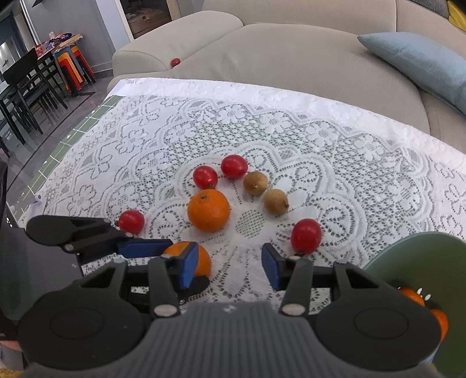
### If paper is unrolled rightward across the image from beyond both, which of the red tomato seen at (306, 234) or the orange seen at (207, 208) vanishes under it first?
the orange

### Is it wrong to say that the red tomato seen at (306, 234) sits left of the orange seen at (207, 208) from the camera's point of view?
yes

